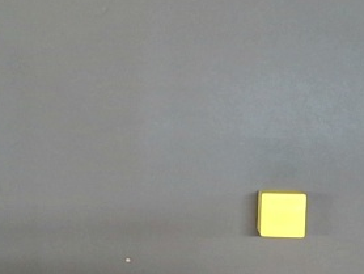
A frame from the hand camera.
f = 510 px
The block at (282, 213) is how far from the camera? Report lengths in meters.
approximately 0.560m
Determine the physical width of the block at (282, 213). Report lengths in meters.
approximately 0.055m
